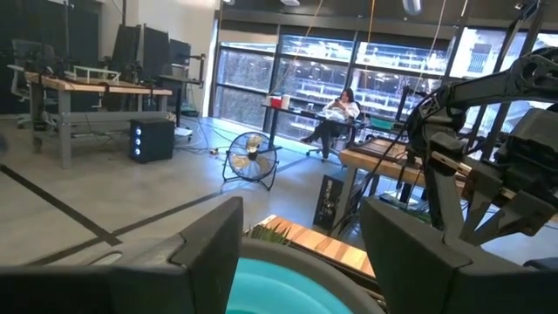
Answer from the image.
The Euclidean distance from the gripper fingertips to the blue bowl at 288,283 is 16 centimeters.
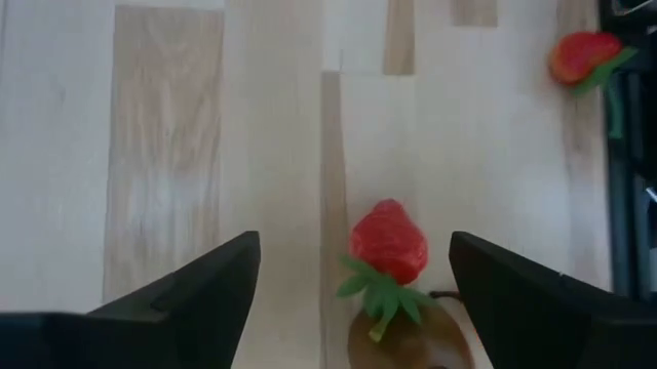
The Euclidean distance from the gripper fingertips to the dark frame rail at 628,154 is 15 centimeters.
